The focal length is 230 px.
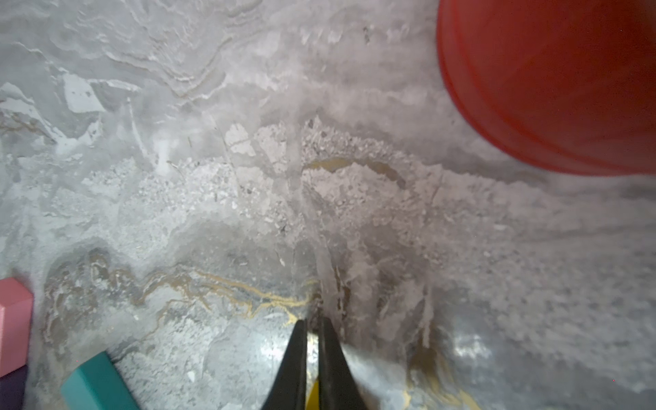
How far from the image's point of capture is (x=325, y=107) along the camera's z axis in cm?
9.1

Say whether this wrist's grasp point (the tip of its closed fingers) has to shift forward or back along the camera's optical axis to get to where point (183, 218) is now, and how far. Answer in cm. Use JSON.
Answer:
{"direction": "forward", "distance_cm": 2.3}

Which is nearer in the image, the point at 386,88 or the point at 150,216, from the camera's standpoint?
the point at 386,88

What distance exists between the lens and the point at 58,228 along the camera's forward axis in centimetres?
15.2

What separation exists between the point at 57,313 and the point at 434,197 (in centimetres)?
25.0

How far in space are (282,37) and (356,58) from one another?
1.27 inches

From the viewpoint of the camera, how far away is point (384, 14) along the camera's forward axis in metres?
0.082

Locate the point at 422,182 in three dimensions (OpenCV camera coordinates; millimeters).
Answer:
(39, -7, 83)

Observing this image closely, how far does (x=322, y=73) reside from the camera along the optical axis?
90mm

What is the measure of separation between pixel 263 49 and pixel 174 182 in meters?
0.075

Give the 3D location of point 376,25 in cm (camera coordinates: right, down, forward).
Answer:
(2.2, -6.0, 8.3)

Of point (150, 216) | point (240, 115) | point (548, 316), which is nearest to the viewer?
point (548, 316)

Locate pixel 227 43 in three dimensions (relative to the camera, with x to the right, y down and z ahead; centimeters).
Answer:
(-3.9, -6.5, 10.1)

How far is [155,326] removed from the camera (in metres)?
0.132

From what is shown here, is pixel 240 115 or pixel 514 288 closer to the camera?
pixel 514 288

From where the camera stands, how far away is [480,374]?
83 millimetres

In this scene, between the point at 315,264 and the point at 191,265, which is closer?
the point at 315,264

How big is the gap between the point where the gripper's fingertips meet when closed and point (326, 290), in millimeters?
16

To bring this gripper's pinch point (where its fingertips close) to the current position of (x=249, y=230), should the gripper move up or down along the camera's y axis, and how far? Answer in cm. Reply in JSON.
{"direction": "up", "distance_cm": 3.8}

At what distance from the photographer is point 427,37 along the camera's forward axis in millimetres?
78

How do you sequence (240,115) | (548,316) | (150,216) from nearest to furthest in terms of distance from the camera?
(548,316), (240,115), (150,216)

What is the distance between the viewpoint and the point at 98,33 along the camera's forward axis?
124 millimetres

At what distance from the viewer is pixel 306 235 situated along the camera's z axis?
9.8 cm

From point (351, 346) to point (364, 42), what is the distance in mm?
113

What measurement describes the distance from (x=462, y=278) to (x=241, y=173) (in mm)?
97

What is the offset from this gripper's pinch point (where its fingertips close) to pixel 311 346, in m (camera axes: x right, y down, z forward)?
(-0.002, 0.009, 0.007)
